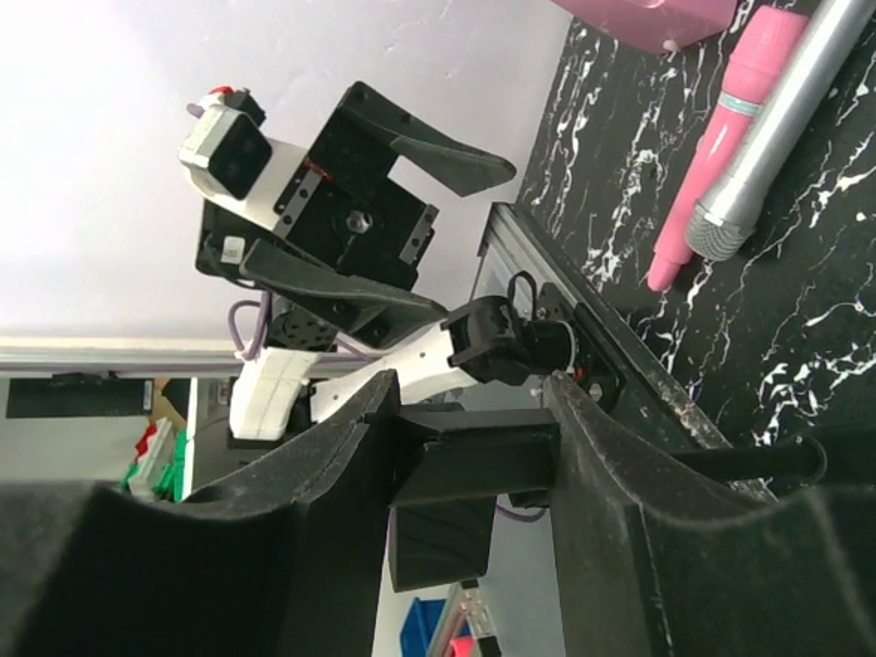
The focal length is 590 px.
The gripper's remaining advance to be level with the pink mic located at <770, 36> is 31.9 centimeters.
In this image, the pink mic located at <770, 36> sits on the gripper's right.
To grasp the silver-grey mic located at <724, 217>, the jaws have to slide right.
